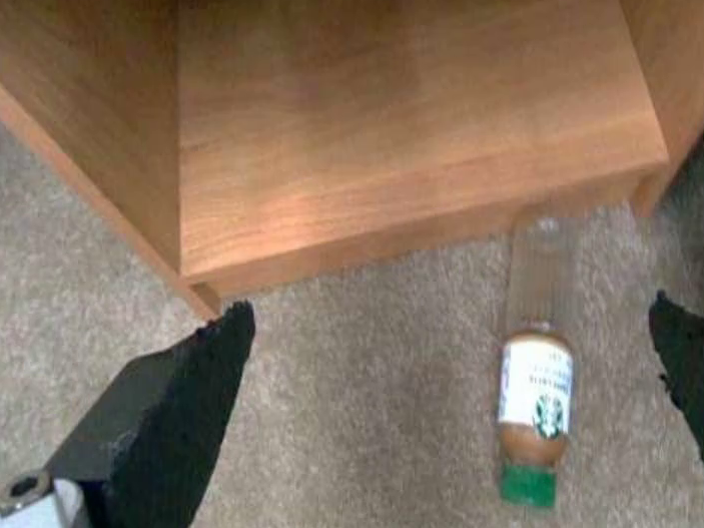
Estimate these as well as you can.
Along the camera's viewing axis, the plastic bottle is thirty-six centimetres out.
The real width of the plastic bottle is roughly five centimetres.
